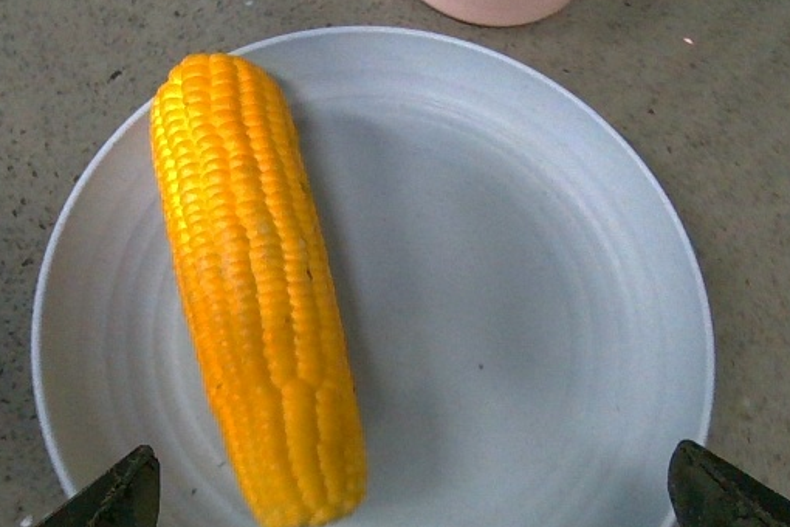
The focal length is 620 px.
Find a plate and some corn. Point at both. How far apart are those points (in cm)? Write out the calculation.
Plate: at (521, 292), depth ≈ 23.5 cm
Corn: at (242, 222), depth ≈ 18.6 cm
Offset across the image ≈ 9.8 cm
Depth offset = 23.5 - 18.6 = 4.9 cm
Distance = √(offset across the image² + depth offset²) = √(9.8² + 4.9²) = 11.0 cm
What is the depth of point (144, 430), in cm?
20.5
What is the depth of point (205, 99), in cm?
19.7
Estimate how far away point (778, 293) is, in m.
0.253
